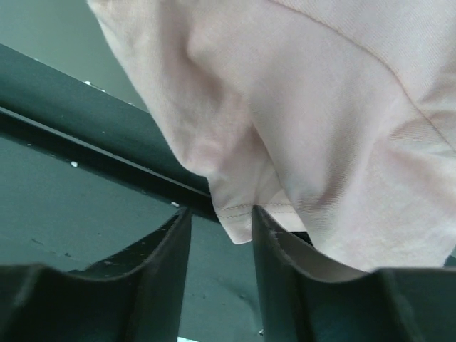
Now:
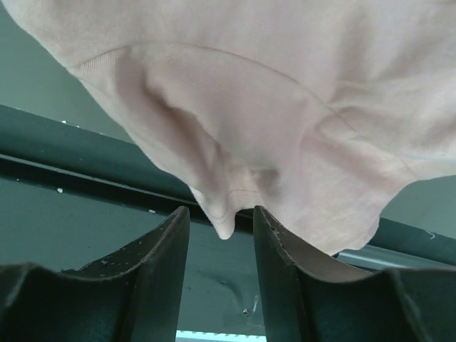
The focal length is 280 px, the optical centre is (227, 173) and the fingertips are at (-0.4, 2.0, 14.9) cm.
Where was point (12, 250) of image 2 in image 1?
[16, 223]
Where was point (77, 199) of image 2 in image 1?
[92, 178]
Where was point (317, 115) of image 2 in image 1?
[400, 117]
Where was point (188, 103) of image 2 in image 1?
[234, 76]
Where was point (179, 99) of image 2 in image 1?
[225, 69]
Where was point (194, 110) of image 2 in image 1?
[239, 85]
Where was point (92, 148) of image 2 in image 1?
[117, 120]
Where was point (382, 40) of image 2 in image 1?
out of view
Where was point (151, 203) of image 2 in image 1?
[175, 194]
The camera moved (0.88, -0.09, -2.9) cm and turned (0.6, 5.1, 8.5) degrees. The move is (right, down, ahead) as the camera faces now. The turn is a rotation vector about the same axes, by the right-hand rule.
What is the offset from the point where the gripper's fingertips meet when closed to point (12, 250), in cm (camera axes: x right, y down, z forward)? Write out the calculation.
Match in image 1: (16, 223)
Lens distortion: small
Without the rotation = (16, 223) rotated by (-0.6, -5.1, -8.5) degrees = (-15, 265)
Parallax in x = -15 − 12 = -27 px
Pixels from centre = -15 − 227 = -242 px
Depth = (focal length × move right − pixels from centre × move ahead) / parallax = (280 × 0.88 − (-242) × (-2.9)) / (-27) = (246.4 − 701.8) / (-27) = -455.4 / (-27) = 16.9 cm
Right of the camera ≈ -13.2 cm
Down from the camera ≈ 4.7 cm
Offset = (right, down, depth) − fingertips = (-13.2, 4.7, 16.9) − (-0.4, 2.0, 14.9) = (-12.8, 2.7, 2.0) cm
If I closed now, would that point be between the fingertips? no
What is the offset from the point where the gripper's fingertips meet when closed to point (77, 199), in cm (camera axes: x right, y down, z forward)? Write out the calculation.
Match in image 1: (92, 178)
Lens distortion: small
Without the rotation = (92, 178) rotated by (-0.6, -5.1, -8.5) degrees = (62, 204)
Parallax in x = 62 − 77 = -15 px
Pixels from centre = 62 − 227 = -165 px
Depth = (focal length × move right − pixels from centre × move ahead) / parallax = (280 × 0.88 − (-165) × (-2.9)) / (-15) = (246.4 − 478.5) / (-15) = -232.1 / (-15) = 15.5 cm
Right of the camera = (x − centre x) × depth / focal length = (77 − 227) × 15.5 / 280 = -8.3 cm
Down from the camera = (y − centre y) × depth / focal length = (199 − 173) × 15.5 / 280 = 1.4 cm
Offset = (right, down, depth) − fingertips = (-8.3, 1.4, 15.5) − (-0.4, 2.0, 14.9) = (-7.9, -0.6, 0.6) cm
If I closed now, would that point be between the fingertips? no
